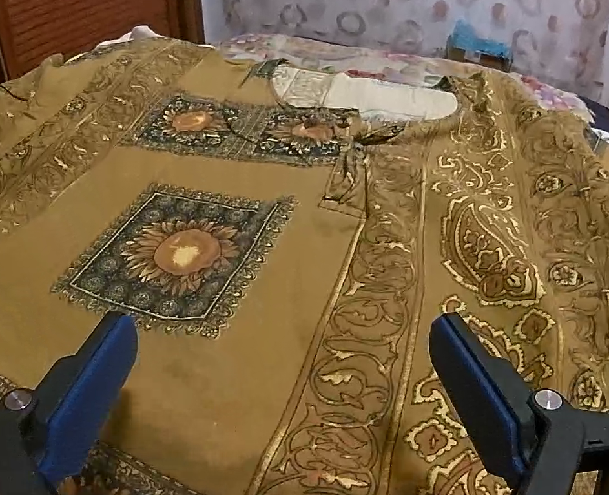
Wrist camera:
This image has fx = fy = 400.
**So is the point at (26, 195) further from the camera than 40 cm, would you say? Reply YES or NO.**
NO.

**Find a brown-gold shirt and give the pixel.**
(222, 285)

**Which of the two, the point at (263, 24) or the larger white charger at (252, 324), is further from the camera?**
I don't see any larger white charger in this image.

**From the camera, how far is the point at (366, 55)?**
125.0 cm.

